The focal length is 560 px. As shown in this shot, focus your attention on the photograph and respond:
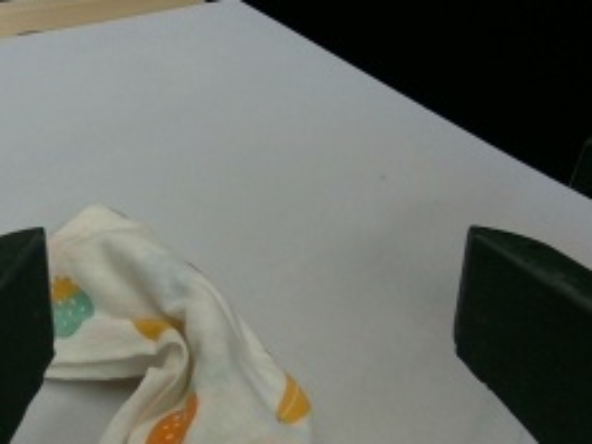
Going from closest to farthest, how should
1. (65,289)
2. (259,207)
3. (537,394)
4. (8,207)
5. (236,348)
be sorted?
(537,394) → (236,348) → (65,289) → (8,207) → (259,207)

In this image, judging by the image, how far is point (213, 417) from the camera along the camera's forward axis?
0.182m

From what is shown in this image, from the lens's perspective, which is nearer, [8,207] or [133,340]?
[133,340]

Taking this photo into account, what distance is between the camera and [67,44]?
0.434 metres

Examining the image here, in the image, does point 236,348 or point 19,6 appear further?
point 19,6

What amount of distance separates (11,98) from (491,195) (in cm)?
37.2

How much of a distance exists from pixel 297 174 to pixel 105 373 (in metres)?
0.221

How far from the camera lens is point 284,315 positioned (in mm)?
304

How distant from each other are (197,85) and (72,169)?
158 mm

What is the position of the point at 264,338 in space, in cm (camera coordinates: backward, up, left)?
(-28.7, -6.0, 1.7)

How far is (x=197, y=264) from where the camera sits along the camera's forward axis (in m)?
0.308

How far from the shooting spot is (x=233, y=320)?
9.10 inches

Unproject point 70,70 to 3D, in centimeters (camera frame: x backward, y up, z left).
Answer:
(-40.8, 11.8, 17.5)

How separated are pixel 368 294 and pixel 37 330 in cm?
26.8

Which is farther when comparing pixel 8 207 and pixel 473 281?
pixel 8 207

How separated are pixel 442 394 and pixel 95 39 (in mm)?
381

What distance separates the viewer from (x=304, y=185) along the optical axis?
0.396m

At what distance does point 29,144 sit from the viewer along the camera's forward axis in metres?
0.332

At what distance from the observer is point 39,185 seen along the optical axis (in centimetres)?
30.9

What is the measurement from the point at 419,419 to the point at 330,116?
27.5 cm

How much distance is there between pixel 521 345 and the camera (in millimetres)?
87

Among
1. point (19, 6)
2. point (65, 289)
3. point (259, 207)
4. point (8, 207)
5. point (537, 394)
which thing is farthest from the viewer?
point (19, 6)

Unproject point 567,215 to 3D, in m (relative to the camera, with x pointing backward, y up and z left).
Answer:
(-0.485, 0.005, -0.217)
